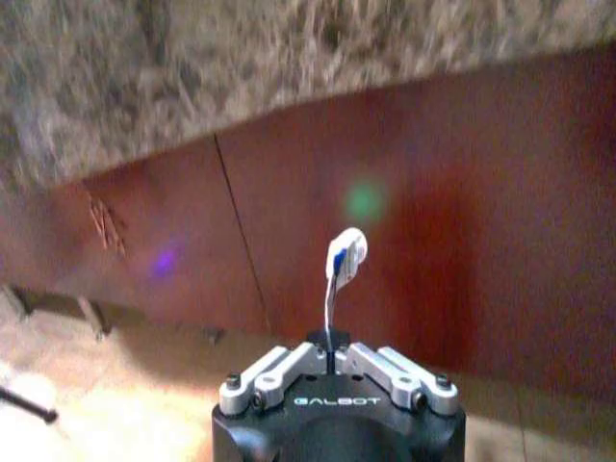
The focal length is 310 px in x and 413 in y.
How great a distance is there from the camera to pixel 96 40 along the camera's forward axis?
40.1 centimetres

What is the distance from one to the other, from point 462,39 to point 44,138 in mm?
561

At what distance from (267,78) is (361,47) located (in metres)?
0.134

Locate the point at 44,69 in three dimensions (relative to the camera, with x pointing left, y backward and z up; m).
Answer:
(0.351, -0.412, 0.167)

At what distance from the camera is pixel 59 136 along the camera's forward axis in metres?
0.446

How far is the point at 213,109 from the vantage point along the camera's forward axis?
0.446 metres

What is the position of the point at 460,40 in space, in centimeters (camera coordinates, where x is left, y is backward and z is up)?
(-16.6, -34.3, 16.3)

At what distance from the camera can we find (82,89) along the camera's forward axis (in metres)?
0.422

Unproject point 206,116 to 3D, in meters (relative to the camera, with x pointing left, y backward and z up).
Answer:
(0.149, -0.449, 0.130)

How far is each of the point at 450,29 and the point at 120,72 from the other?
1.367 feet

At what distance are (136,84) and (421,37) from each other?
372 mm

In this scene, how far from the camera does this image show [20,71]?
415mm

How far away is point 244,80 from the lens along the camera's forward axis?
1.431 ft

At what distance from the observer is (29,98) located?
428 millimetres

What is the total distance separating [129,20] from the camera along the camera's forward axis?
395 mm

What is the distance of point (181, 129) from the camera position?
45.1cm

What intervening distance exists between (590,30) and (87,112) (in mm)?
596
